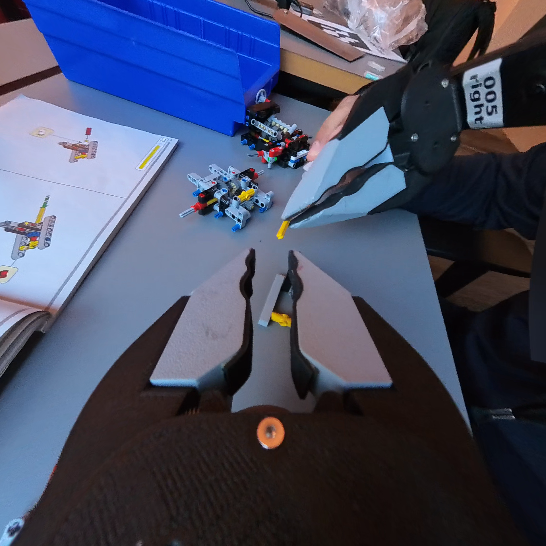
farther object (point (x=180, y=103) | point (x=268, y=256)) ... point (x=180, y=103)
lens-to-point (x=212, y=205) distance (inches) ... 10.0
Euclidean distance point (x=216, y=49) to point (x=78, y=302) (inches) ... 12.1
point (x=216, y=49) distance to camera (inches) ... 10.4
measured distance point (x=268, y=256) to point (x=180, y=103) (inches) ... 10.9
